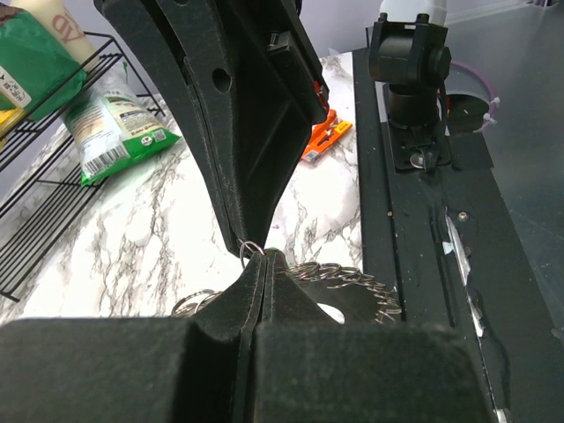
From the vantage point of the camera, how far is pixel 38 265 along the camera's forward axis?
0.534 m

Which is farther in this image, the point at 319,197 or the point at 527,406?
the point at 319,197

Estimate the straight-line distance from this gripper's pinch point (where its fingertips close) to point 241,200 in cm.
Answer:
3.0

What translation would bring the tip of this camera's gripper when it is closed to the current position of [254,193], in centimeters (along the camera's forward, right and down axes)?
(1.6, -0.8, -2.9)

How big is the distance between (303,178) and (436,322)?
256 millimetres

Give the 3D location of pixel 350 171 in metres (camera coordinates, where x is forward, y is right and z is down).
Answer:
(0.478, 0.091, -0.061)

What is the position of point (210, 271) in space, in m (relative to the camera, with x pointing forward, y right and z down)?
(0.437, -0.094, 0.071)

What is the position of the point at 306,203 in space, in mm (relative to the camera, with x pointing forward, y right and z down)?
(464, 29, -17)

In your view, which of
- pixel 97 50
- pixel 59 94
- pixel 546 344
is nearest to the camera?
pixel 546 344

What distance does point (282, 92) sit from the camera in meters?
0.168

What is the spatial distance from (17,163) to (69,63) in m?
0.304

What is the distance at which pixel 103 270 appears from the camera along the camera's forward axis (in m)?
0.490

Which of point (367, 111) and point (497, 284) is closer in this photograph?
point (497, 284)

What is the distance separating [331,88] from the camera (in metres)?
0.613

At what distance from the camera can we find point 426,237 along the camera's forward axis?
38.5cm

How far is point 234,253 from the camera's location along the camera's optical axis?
0.166 metres

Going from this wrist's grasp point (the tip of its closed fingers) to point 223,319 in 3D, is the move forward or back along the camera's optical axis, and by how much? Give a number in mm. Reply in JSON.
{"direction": "back", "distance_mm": 71}

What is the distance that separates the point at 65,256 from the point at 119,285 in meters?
0.139

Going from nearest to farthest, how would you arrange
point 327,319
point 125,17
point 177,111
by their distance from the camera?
1. point 327,319
2. point 125,17
3. point 177,111

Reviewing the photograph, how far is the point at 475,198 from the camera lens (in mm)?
394

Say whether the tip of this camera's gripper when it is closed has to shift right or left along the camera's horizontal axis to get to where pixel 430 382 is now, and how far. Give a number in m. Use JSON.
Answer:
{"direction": "right", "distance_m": 0.019}

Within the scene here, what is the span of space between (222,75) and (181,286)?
34.4 cm

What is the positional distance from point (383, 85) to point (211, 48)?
1.596 ft

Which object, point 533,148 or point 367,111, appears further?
point 367,111

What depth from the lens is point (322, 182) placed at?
0.479 metres

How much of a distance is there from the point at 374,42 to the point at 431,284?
0.283 metres

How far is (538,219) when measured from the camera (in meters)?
0.358
